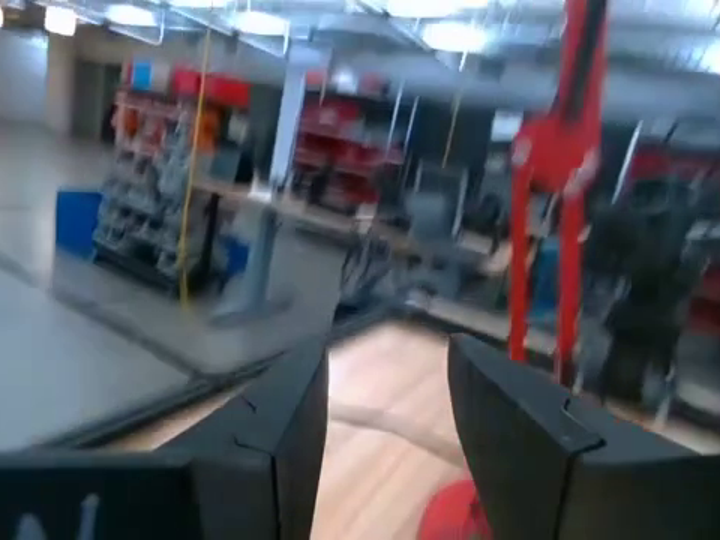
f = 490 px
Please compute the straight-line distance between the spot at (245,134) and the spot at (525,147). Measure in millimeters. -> The distance is about 3077 millimeters.
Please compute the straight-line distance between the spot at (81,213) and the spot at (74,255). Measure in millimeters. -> The distance is about 318 millimeters.
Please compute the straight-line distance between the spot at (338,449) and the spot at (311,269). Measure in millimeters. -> The distance is about 3942 millimeters.
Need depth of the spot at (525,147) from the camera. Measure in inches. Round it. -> Its depth is about 12 inches.
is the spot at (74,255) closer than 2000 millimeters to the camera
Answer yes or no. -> no
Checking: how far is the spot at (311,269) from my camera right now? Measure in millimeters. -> It's roughly 4357 millimeters from the lens.
